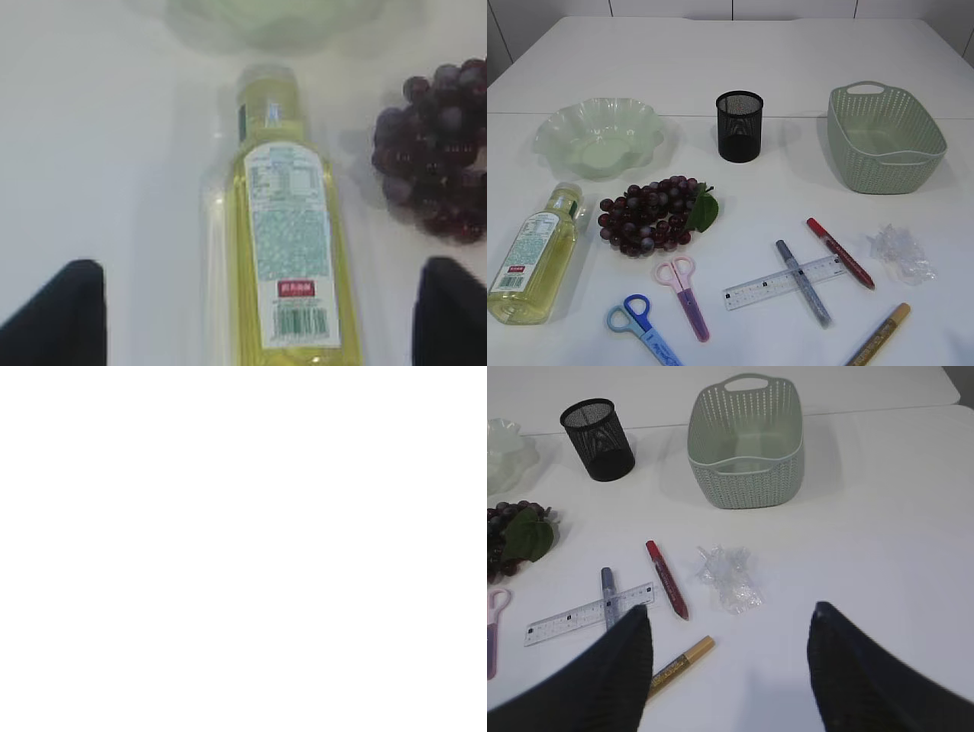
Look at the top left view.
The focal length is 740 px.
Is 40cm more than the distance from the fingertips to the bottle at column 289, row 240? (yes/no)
Yes.
